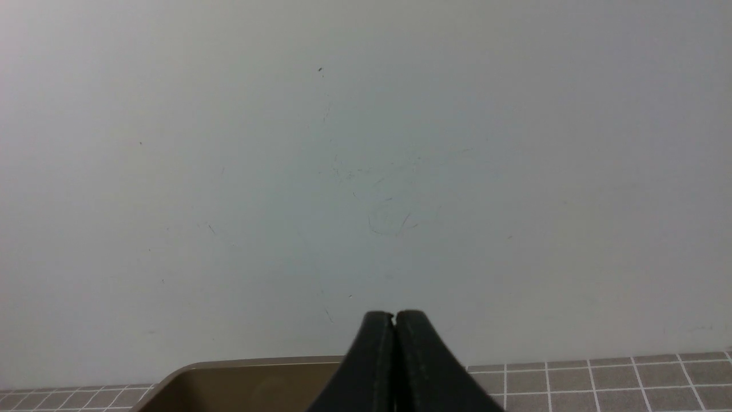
A string stretched from pixel (448, 147) to pixel (234, 254) would measure 312 millimetres.
Relative to the camera, pixel (303, 63) sits at a depth of 567 millimetres.
Pixel (234, 254) sits deeper in the scene than pixel (448, 147), by 110 millimetres.
Out of pixel (694, 130) and pixel (12, 325), the one further from the camera is pixel (12, 325).
From the lens, pixel (385, 212) is about 611 millimetres away.
From the lens, pixel (659, 344) is about 602 millimetres away.
Pixel (659, 344) lies at a distance from pixel (694, 130) of about 249 millimetres.
